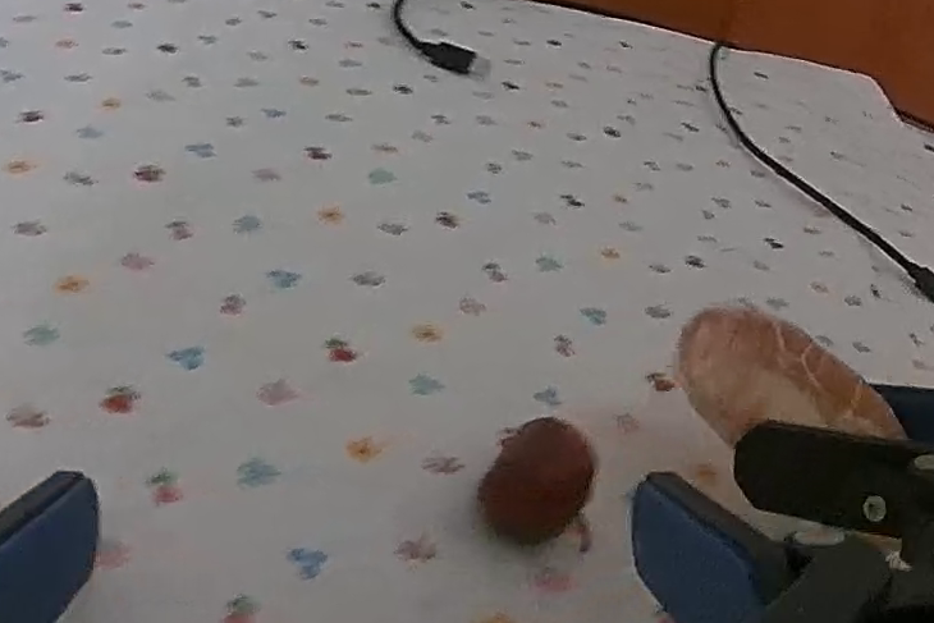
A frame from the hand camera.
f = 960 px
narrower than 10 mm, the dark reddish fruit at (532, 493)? No.
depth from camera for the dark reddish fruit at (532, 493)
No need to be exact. 188 mm.
